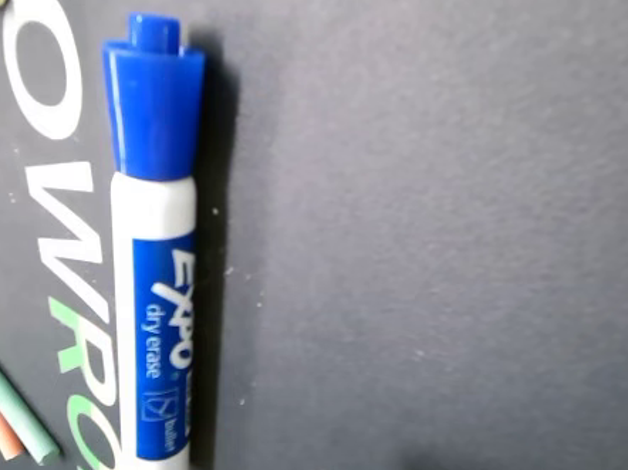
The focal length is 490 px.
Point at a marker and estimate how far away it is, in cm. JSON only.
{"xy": [154, 77], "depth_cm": 8.3}
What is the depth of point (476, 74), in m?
0.065
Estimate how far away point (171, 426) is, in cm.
12.2
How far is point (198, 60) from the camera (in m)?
0.086
